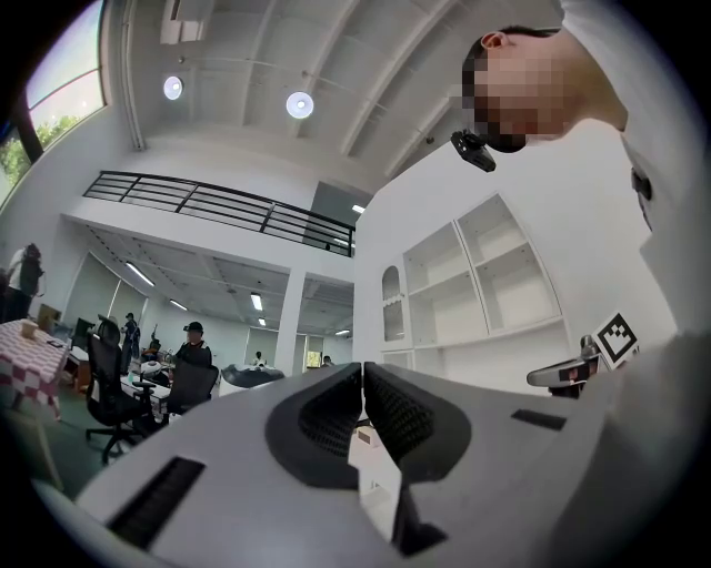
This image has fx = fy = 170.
**Question:** How far into the scene is the spot at (x=234, y=352), counting from the camera?
**Answer:** 4.78 m

**Question:** How far into the scene is the spot at (x=353, y=230), counting from the camera?
**Answer:** 3.15 m

**Question:** How far into the scene is the spot at (x=382, y=198), counting from the camera?
**Answer:** 2.32 m

**Question:** How far into the scene is the spot at (x=317, y=250), counting from the camera?
**Answer:** 2.48 m

**Question:** How far into the scene is the spot at (x=222, y=215), counting from the camera?
**Answer:** 2.13 m

**Question:** How far into the scene is the spot at (x=358, y=308), counting from the camera?
**Answer:** 2.24 m

